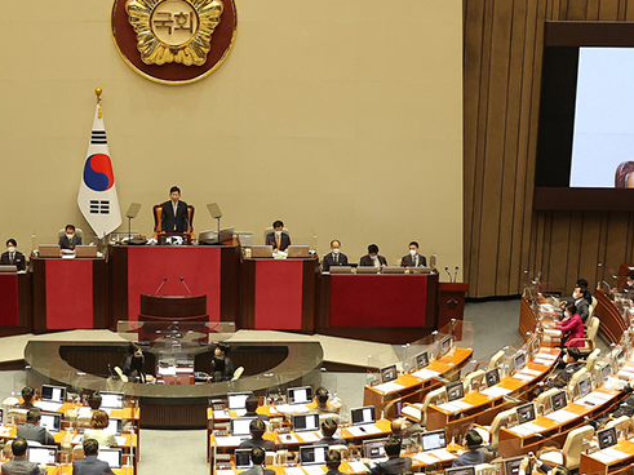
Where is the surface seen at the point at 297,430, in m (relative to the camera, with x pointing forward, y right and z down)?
(15.39, -0.26, 2.51)

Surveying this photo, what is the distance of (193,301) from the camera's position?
799 inches

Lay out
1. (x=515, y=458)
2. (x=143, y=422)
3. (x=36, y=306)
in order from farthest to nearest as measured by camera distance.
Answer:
(x=36, y=306) > (x=143, y=422) > (x=515, y=458)

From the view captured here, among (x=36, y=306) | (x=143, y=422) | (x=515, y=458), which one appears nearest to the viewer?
(x=515, y=458)

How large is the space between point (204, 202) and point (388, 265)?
13.2ft

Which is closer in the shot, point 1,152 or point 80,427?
point 80,427

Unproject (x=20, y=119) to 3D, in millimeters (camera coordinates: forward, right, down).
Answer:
(22865, -5805, -2321)

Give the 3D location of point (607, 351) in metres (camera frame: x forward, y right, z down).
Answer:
(20.08, 4.71, 1.89)

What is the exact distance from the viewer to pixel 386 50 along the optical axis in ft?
77.2

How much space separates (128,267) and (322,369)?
165 inches

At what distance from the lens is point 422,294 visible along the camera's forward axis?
846 inches

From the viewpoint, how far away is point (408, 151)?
2389 cm

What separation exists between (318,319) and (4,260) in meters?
5.81

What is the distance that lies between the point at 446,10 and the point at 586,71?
3.14m

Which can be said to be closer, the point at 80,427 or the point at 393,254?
the point at 80,427

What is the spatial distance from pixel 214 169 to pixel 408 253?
4144mm

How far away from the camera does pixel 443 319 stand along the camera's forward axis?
73.5 feet

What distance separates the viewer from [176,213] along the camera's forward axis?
22517mm

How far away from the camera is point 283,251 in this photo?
869 inches

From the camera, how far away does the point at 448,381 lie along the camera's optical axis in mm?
17997

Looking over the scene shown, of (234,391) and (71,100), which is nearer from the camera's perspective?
(234,391)

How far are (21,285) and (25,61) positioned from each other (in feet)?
15.5

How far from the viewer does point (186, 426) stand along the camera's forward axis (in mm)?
16721
